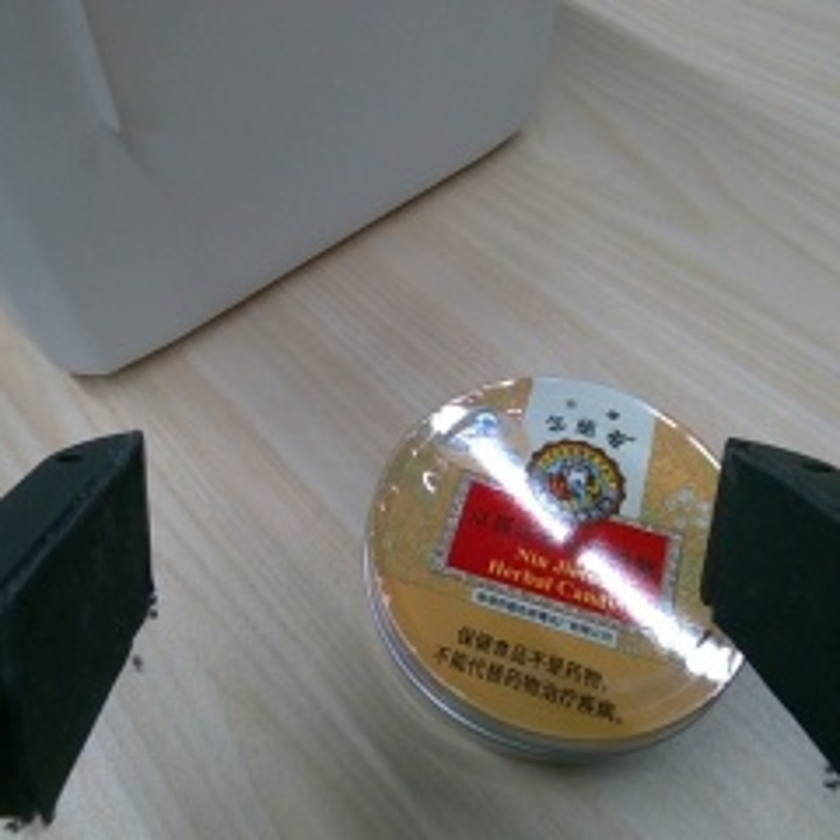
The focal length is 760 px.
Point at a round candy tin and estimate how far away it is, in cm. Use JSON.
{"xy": [540, 509], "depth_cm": 14.1}
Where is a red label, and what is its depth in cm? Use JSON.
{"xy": [593, 568], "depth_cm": 13.4}
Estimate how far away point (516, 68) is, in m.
0.205
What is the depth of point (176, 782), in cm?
13.9
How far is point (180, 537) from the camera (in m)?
0.165
